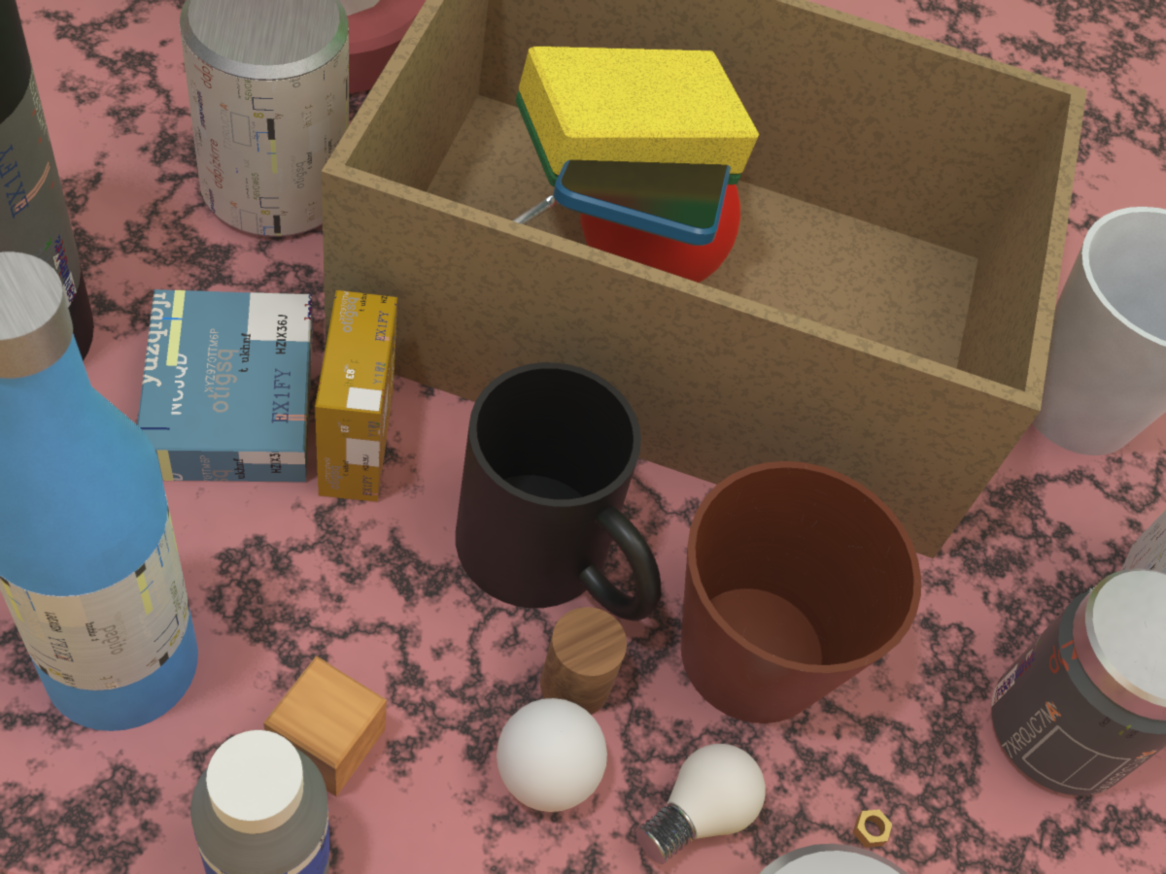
> Is the box @ [228, 385] less than 60in from the camera? Yes or no?
Yes
> Is the sponge @ [633, 108] less than 20in from the camera? Yes or no?
No
> Is the spot at pixel [5, 379] less than 20in from the camera? Yes or no?
Yes
> Is the cup @ [1103, 347] less than 35in from the camera? Yes or no?
Yes
